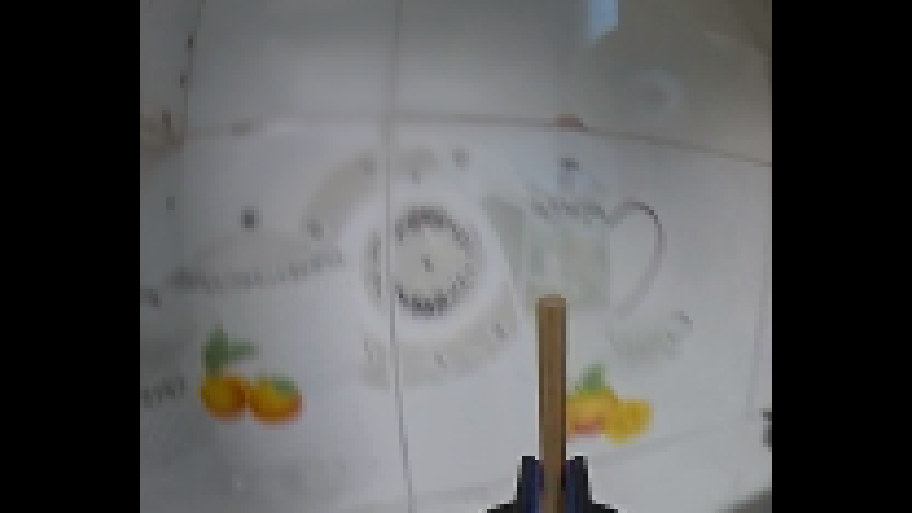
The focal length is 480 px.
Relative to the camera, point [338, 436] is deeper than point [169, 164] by 4 cm.
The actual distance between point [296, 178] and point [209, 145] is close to 6 cm.
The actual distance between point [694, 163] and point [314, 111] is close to 27 cm.
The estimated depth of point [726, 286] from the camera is 35 cm.
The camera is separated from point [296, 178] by 26 cm.
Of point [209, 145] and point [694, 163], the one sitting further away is point [694, 163].
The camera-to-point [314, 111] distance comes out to 26 cm.
